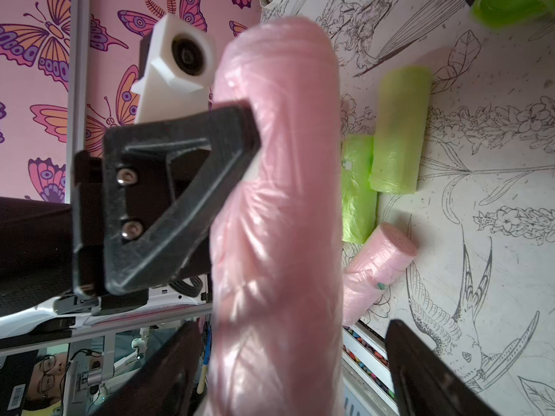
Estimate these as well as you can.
### Seen in this image, does the gripper lie right or left of the pink roll seen at (386, 255)?
left

### Should a helper move the lime green roll seen at (405, 84) left or right, as seen here, to put it in line with the gripper?
left

### Against the lime green roll seen at (405, 84), is the pink roll seen at (386, 255) down or up in the picture?
down

